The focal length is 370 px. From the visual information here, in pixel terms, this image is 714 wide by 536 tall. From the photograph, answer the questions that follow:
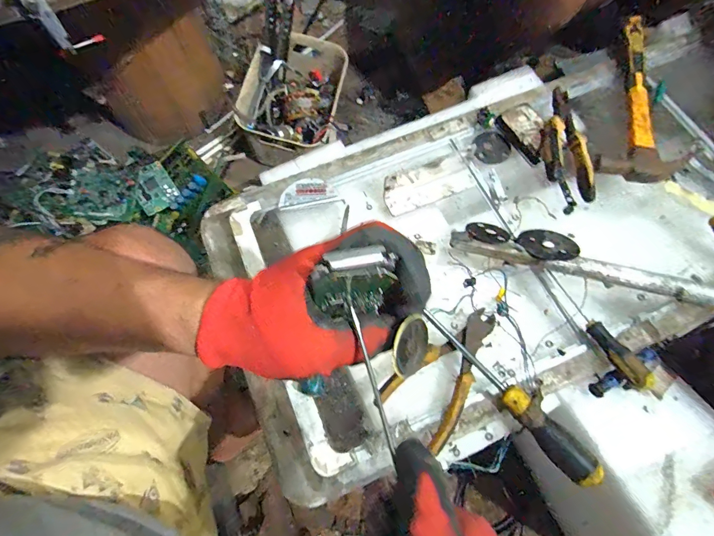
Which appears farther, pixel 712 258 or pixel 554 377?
pixel 712 258

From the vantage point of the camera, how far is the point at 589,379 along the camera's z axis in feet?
1.432

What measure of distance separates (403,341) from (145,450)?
264 millimetres

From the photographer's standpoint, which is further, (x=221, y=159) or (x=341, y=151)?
(x=221, y=159)

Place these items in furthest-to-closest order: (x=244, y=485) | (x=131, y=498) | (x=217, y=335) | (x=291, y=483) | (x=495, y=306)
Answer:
(x=244, y=485), (x=495, y=306), (x=291, y=483), (x=131, y=498), (x=217, y=335)

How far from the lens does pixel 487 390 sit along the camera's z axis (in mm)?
436

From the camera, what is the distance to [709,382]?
41.2 cm

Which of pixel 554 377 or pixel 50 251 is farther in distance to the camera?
pixel 554 377

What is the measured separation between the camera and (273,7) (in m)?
0.839

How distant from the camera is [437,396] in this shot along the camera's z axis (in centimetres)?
43.1

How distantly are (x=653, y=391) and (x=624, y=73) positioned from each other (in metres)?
0.480

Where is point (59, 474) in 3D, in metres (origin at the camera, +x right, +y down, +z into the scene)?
(-0.240, 0.166, 0.299)

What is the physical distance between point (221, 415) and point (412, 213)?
1.417 ft

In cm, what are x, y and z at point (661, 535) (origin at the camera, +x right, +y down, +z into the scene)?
(29.6, 26.0, 36.1)

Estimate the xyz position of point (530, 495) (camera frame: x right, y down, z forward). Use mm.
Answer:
(292, 383, 624)

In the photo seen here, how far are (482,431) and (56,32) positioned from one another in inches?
26.78

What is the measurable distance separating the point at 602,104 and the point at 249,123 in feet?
2.104

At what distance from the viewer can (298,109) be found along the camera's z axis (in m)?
0.822

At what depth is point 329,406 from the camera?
0.426m

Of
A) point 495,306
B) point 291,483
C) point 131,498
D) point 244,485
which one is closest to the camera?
point 131,498

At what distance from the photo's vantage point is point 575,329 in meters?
0.454

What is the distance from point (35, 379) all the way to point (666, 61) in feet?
3.044

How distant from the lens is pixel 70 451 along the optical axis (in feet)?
0.977
